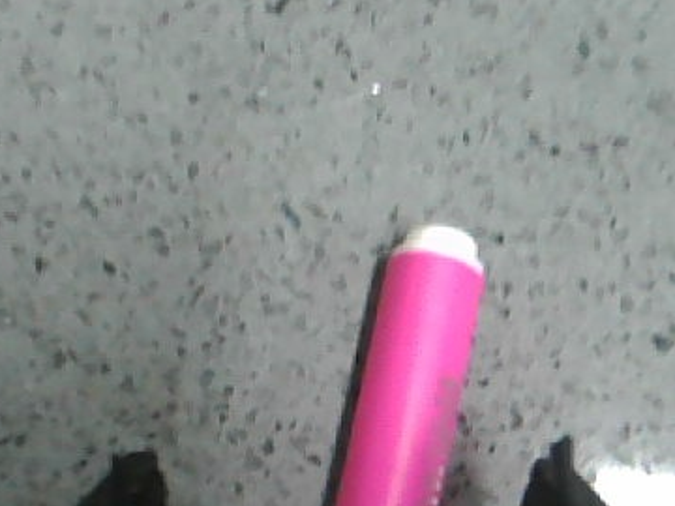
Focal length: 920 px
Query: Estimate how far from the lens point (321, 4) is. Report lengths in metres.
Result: 0.174
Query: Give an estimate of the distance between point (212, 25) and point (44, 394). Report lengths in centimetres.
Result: 7.3
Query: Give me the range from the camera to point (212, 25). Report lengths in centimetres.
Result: 17.3
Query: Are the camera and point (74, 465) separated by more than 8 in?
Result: no
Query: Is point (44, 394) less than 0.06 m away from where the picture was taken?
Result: no
